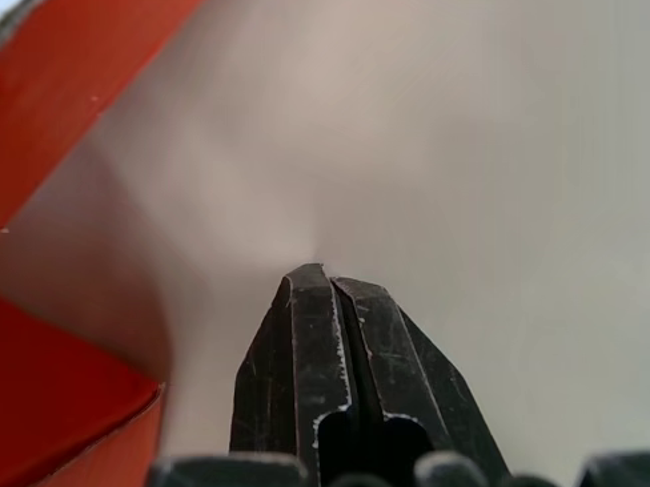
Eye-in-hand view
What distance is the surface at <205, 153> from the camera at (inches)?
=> 4.1 in
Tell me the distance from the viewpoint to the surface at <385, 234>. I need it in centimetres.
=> 10.6 cm
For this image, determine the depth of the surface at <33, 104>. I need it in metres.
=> 0.073 m
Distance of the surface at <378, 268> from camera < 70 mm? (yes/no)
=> no
